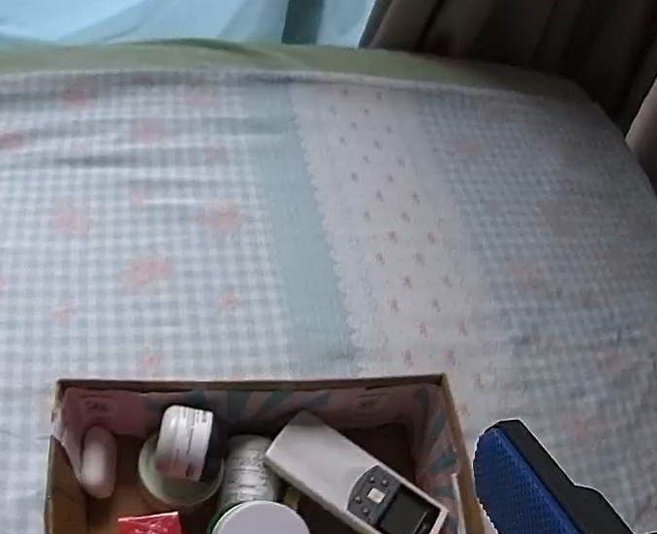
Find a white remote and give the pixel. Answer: (358,498)
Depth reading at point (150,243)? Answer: 65.3 cm
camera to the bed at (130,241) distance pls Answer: 64.8 cm
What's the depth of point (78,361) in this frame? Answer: 53.8 cm
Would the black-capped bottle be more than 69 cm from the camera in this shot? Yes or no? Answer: No
